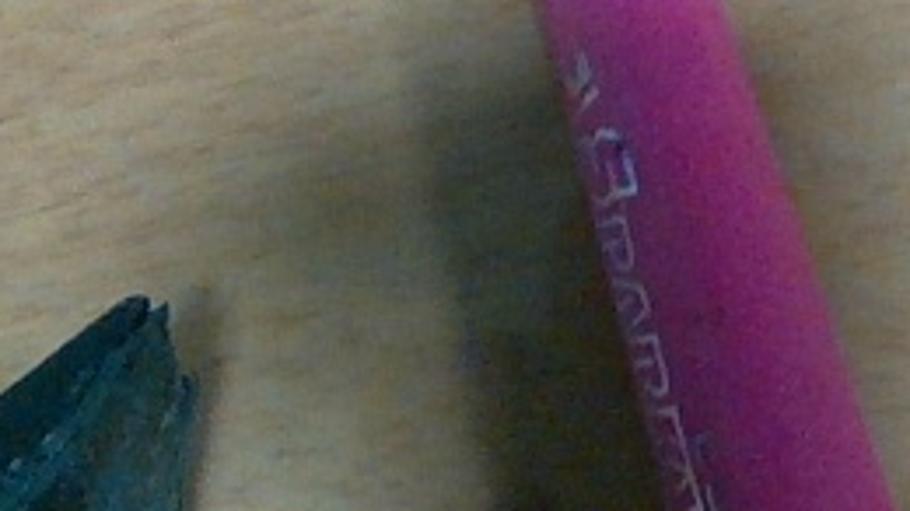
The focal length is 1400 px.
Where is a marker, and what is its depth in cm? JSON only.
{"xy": [691, 274], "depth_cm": 9.2}
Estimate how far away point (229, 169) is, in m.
0.120
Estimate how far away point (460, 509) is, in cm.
10.3
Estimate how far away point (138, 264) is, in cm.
11.6
